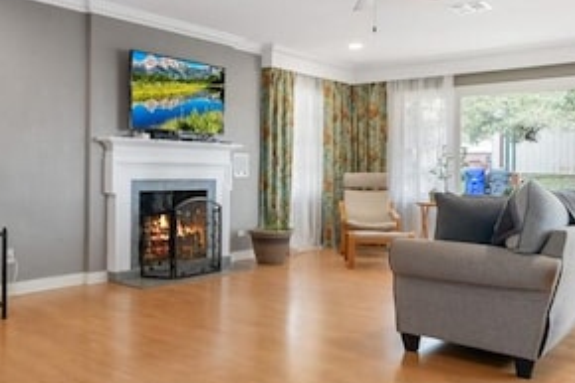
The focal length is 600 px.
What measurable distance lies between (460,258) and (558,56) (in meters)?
4.64

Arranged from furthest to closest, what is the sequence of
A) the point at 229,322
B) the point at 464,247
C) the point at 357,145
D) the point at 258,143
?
the point at 357,145
the point at 258,143
the point at 229,322
the point at 464,247

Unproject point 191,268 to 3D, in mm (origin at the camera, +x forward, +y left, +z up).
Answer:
(5823, 952, -745)

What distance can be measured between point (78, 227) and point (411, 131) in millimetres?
4729

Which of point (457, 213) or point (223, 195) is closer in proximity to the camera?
point (457, 213)

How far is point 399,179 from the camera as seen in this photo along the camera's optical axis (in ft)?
27.1

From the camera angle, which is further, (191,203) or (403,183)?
(403,183)

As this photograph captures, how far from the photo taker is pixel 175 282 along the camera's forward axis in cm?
538

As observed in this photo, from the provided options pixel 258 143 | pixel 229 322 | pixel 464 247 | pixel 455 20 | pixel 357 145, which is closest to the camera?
pixel 464 247

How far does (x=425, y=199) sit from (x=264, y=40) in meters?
3.02

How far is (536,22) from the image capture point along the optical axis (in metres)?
6.02

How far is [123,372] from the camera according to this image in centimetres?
305

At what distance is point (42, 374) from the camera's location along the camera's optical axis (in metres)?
2.95

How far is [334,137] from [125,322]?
4.95 metres

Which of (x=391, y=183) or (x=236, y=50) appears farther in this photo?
(x=391, y=183)

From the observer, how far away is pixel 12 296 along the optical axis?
179 inches

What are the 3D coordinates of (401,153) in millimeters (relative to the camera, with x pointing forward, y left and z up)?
(8226, -1478, 514)

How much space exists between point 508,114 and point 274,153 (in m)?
2.97

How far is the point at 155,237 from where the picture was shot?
18.8 ft

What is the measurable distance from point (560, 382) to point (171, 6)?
13.5 feet

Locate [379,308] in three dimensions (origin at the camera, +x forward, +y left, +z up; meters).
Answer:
(4.71, -0.67, -0.88)

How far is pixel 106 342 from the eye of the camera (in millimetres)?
3526

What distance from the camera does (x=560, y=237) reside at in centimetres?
321
